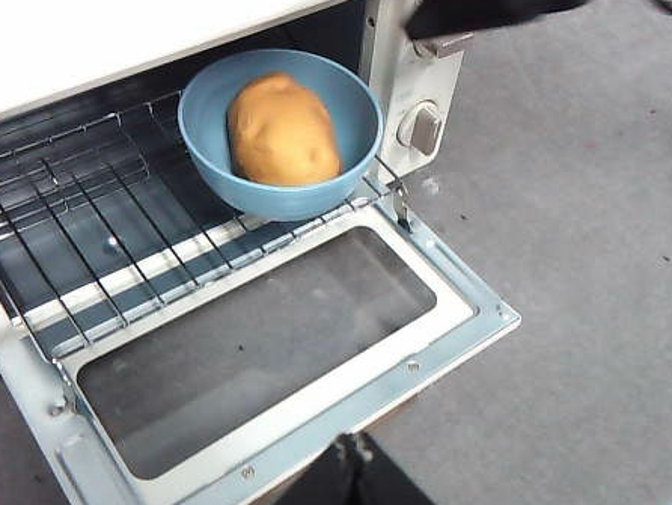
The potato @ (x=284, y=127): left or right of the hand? left
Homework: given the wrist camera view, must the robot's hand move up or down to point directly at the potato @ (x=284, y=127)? up
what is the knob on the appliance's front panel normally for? adjusting the oven's settings
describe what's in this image A toaster oven with its door open has a blue bowl holding a potato-like item on its wire rack, with a grey surface around it.
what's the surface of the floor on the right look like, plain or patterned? It's plain grey with a few small dark specks.
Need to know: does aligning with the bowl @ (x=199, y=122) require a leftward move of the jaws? yep
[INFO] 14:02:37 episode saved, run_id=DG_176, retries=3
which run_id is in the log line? DG_176
